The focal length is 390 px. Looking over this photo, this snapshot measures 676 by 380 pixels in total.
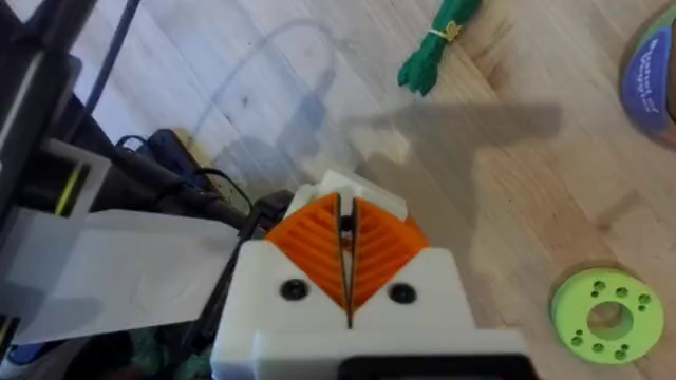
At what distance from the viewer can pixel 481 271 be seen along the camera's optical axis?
1.258 ft

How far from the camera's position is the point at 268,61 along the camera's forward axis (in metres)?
0.39

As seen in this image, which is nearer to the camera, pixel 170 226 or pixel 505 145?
pixel 170 226

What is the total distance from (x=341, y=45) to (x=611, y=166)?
27.2cm

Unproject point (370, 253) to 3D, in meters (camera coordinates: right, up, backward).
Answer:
(0.011, -0.029, -0.158)

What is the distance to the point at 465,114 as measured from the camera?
36.4cm

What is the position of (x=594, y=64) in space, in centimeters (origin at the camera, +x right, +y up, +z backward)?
(22.0, 10.5, -33.8)

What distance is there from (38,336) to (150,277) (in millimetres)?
47

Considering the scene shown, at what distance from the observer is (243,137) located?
1.346 ft

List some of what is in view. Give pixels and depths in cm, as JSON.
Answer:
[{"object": "green disc", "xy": [602, 310], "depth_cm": 36.6}, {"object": "vegetable", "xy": [438, 42], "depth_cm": 33.9}, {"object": "bucket", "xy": [653, 73], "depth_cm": 27.3}, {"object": "table", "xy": [528, 190], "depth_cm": 36.3}]

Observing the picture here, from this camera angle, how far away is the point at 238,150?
1.357ft

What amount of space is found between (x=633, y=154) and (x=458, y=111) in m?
0.16

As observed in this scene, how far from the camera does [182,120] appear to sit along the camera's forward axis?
1.382 feet

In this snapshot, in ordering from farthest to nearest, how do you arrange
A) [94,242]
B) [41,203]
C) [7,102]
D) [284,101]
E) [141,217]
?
[284,101], [141,217], [94,242], [41,203], [7,102]

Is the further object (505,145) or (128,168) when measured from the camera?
(505,145)

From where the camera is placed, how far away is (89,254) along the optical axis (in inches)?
6.38

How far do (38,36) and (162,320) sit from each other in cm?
14.9

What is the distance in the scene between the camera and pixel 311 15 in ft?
1.24
